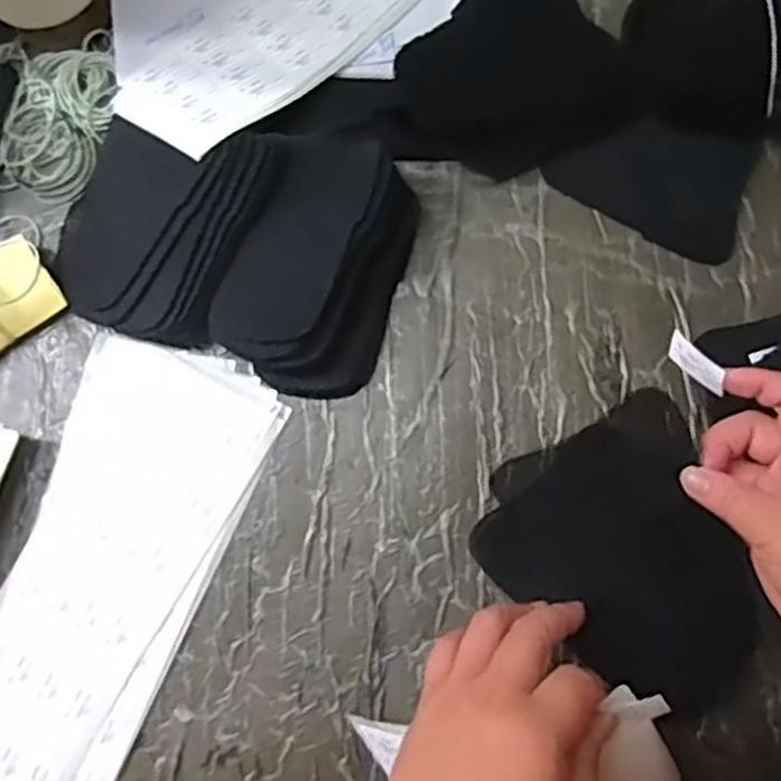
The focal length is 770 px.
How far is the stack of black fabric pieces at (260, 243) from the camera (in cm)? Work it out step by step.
Edges: (72, 206), (392, 305)
Physical span ≈ 21.7 cm
Span in the image = √((392 - 72)² + (305 - 206)²) = 335 px
Distance = focal length × physical span / span in the image = 770 × 21.7 / 335 = 49.9 cm
